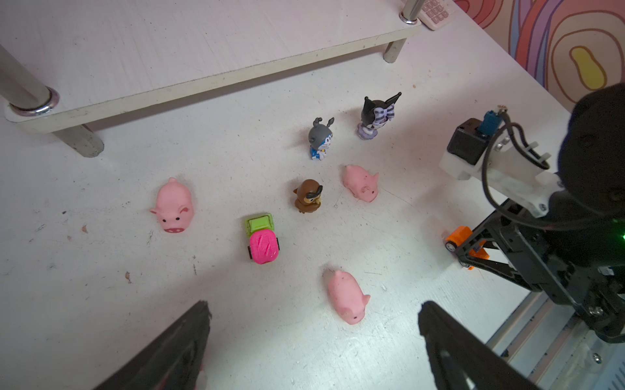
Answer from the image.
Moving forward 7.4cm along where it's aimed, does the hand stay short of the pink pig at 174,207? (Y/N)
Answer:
Y
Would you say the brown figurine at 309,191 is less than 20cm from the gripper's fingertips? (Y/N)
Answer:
Y
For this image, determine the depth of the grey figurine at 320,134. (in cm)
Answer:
25.7
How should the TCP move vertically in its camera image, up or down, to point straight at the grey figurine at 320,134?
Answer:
up
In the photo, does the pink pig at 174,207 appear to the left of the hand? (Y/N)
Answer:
Y
